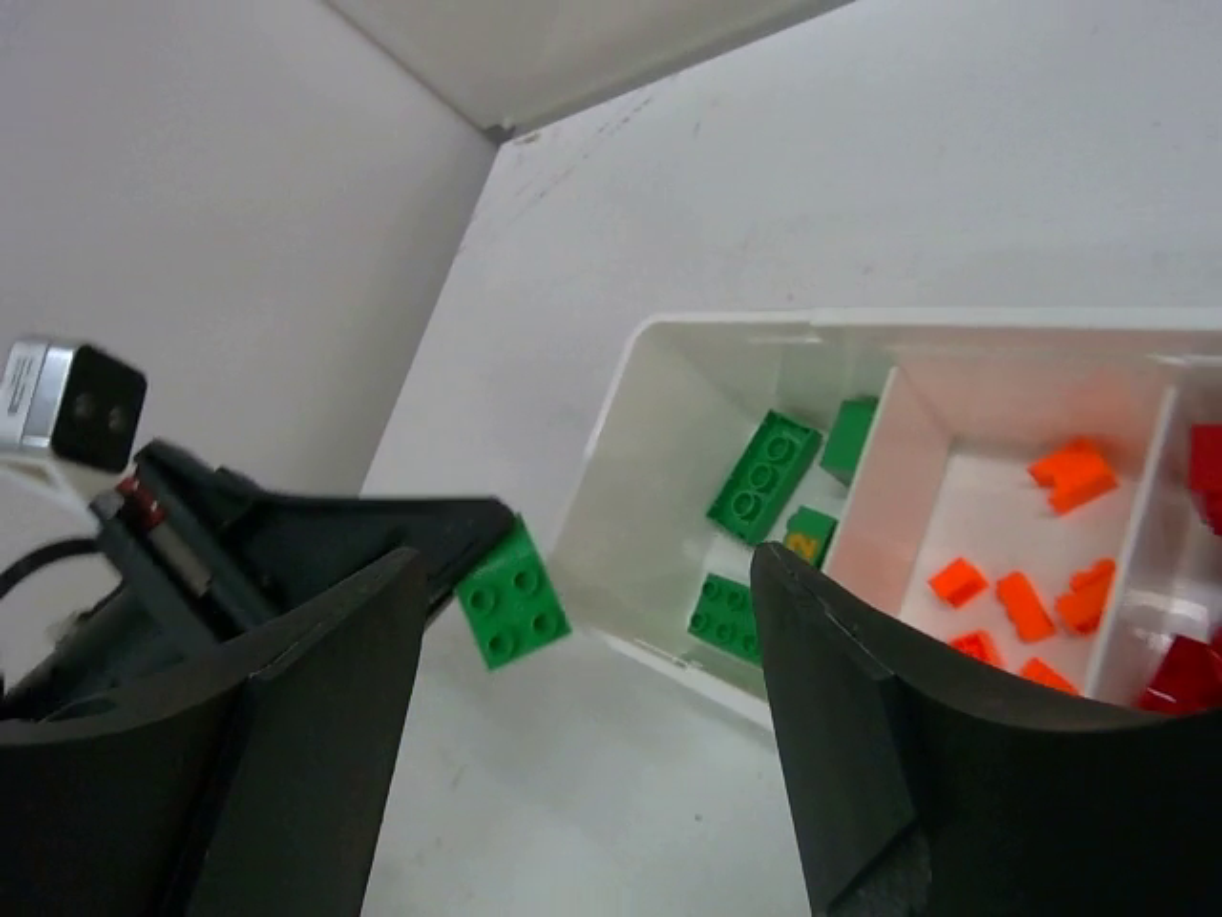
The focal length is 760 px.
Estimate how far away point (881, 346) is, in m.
0.268
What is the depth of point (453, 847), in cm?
44.0
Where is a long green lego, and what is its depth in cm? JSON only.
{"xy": [722, 619], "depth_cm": 35.1}
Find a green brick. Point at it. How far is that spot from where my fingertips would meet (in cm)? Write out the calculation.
Where the fingertips would meet: at (588, 561), depth ~ 14.9 cm
Green brick: at (783, 447), depth ~ 36.7 cm
Ahead = object depth - fingertip depth = 36.7 - 14.9 = 21.8 cm
Right of the fingertips ~ 8.7 cm
Down from the fingertips ~ -2.7 cm
Straight-line distance = sqrt(ahead**2 + right**2 + down**2) = sqrt(21.8**2 + 8.7**2 + (-2.7)**2) = 23.6 cm
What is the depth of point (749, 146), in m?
0.489
